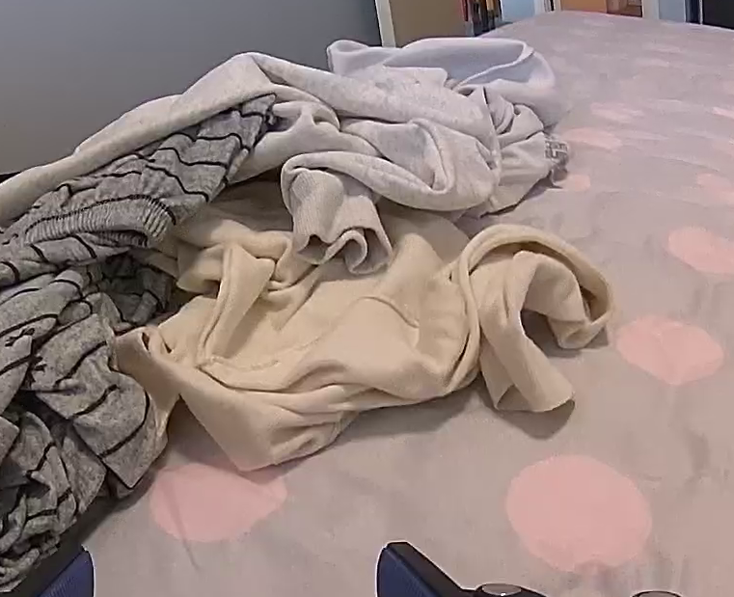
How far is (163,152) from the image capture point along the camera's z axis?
0.456 meters

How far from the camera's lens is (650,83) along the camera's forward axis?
0.998 meters

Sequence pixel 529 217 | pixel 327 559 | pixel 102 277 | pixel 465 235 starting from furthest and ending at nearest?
pixel 529 217 → pixel 465 235 → pixel 102 277 → pixel 327 559

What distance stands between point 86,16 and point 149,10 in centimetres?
18.6

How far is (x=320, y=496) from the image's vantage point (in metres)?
0.357

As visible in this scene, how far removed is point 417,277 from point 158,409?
173mm

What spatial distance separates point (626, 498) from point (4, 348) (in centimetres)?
32.8

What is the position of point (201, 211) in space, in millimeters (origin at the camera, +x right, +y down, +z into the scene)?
(-108, -58, 464)

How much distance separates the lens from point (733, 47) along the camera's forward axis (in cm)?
123.0

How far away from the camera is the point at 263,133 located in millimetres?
485

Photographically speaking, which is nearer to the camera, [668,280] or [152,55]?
[668,280]

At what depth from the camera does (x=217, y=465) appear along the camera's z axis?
38.4 centimetres

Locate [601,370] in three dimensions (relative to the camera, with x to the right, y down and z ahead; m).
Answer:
(0.143, 0.040, 0.418)

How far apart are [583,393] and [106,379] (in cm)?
26.8

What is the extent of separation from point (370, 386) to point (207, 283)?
5.33 inches

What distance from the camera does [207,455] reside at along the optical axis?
39.3cm

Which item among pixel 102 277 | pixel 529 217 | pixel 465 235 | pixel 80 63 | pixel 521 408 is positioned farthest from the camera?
pixel 80 63

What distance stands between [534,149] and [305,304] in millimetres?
304

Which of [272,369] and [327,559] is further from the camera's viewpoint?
[272,369]

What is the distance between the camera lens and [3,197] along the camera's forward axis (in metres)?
0.492

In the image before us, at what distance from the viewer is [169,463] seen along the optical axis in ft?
1.279

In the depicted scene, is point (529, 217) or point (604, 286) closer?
point (604, 286)

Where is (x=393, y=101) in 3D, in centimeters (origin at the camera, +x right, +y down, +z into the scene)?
(2.3, -14.8, 53.0)
